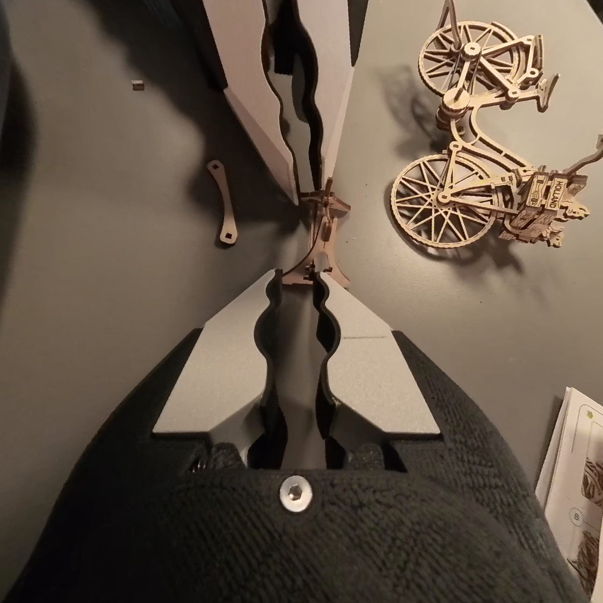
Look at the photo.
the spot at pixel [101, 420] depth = 122 mm
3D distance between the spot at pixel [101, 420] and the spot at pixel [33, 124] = 170 mm
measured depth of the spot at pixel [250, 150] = 179 mm
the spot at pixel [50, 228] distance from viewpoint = 142 mm
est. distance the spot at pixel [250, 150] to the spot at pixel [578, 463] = 256 mm
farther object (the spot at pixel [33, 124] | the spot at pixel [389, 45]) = the spot at pixel [389, 45]
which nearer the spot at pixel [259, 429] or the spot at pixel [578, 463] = the spot at pixel [259, 429]
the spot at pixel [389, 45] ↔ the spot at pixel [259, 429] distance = 312 mm
